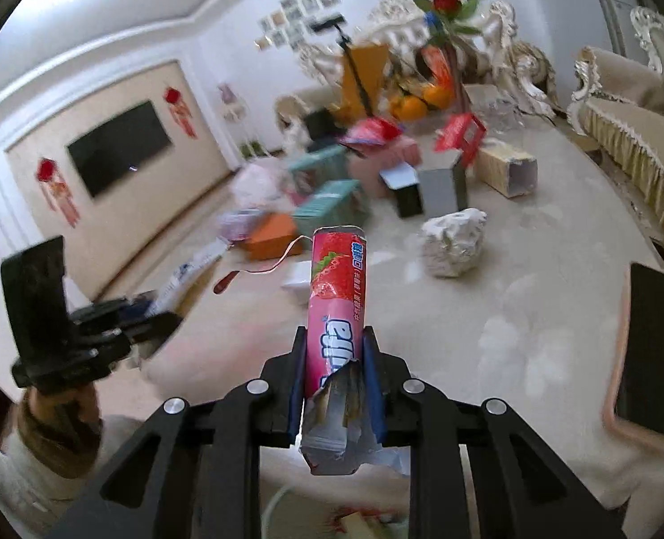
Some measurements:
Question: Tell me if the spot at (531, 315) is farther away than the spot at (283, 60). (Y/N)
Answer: N.

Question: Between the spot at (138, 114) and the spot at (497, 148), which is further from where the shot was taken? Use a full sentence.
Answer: Checking the spot at (497, 148) against the spot at (138, 114), the farther from the camera turns out to be the spot at (138, 114).

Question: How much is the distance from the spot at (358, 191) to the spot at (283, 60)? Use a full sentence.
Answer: The direct distance between the spot at (358, 191) and the spot at (283, 60) works out to 330 cm.

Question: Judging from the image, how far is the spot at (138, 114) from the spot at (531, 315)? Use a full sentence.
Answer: A string stretched from the spot at (138, 114) to the spot at (531, 315) would measure 364 cm.

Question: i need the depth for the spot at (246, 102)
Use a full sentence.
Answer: The depth at the spot at (246, 102) is 301 cm.

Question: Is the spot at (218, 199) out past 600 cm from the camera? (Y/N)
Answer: N.

